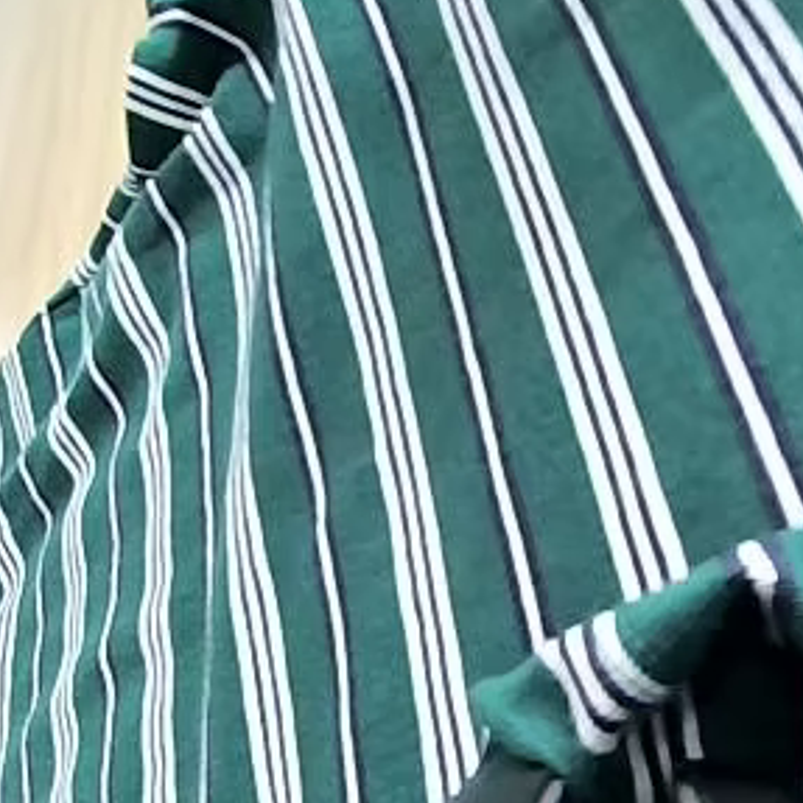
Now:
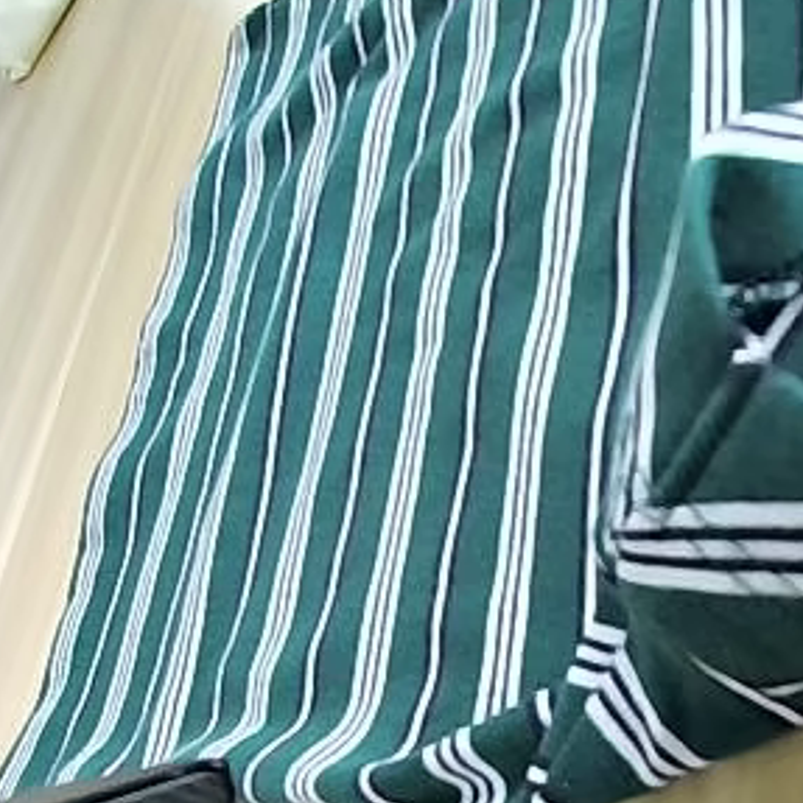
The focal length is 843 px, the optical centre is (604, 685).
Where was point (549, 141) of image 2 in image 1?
[139, 720]
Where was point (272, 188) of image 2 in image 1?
out of view
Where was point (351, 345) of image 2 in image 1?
out of view
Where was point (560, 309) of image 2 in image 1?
out of view
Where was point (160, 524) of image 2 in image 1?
out of view
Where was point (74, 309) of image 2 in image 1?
out of view
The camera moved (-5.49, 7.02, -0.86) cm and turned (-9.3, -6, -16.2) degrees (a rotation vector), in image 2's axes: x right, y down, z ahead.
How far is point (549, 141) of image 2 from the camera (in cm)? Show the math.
Same point in image 1: (139, 720)
Lens distortion: small
With the camera's turn undone = (139, 720) rotated by (9.3, 6, 16.2) degrees = (267, 471)
Shift in y = 471 - 141 = 330 px
Pixels from centre = 471 - 685 = -214 px
Depth = (focal length * move down - pixels from centre * move ahead) / shift = (843 * 7.02 - (-214) * (-0.86)) / 330 = (5917.86 - 184.04) / 330 = 5733.82 / 330 = 17.4 cm
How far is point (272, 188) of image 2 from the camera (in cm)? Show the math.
Same point in image 1: out of view, so can't triangulate
Depth: about 26.5 cm
